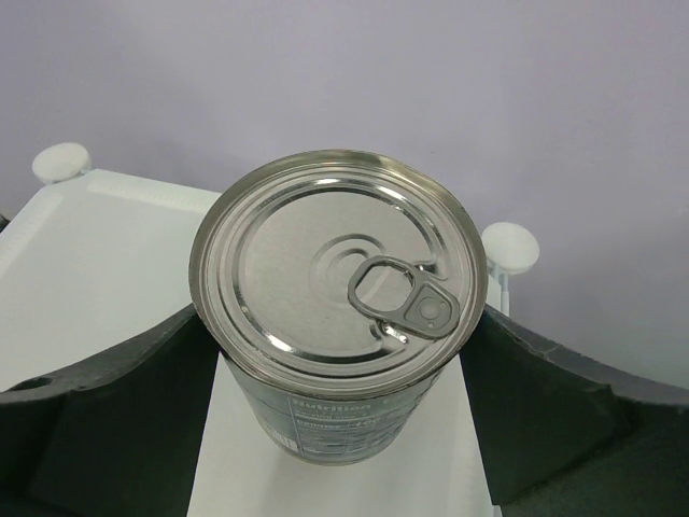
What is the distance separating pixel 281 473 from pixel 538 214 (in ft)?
0.845

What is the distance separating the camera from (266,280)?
0.114 metres

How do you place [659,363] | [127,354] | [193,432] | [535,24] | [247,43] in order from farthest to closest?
1. [659,363]
2. [247,43]
3. [535,24]
4. [193,432]
5. [127,354]

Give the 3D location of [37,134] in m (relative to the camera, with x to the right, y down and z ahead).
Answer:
(-0.323, -0.132, 0.437)

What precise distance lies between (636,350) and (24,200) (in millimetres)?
792

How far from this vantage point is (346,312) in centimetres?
11.1

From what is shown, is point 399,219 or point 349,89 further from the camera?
point 349,89

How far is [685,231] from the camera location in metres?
0.298

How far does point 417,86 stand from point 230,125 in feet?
0.511

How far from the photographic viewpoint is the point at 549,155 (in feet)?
0.915

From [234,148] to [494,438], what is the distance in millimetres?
315

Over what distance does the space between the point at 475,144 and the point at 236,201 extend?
0.706 feet

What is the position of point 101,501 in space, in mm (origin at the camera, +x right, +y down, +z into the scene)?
(-46, 46, 80)

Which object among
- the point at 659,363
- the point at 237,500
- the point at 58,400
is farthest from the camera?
the point at 659,363

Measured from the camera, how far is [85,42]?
1.045ft

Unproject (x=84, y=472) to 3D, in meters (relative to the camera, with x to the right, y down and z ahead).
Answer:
(-0.045, 0.037, 0.072)

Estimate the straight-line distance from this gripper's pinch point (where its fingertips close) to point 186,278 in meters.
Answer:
0.127

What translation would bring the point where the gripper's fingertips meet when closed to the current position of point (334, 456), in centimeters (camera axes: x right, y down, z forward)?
(-0.2, 5.4, 0.2)

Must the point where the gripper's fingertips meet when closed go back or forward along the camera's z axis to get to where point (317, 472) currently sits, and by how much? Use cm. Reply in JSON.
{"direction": "forward", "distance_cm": 4.0}

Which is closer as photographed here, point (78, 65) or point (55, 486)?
point (55, 486)

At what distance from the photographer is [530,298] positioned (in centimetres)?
40.7

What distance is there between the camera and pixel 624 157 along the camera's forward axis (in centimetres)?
26.6

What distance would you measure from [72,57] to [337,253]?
0.347 m

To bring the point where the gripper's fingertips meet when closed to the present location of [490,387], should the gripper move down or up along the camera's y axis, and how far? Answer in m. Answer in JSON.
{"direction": "down", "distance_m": 0.017}

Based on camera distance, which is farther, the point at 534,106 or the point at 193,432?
the point at 534,106

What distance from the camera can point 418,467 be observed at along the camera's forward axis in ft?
0.625

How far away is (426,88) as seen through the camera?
266 millimetres
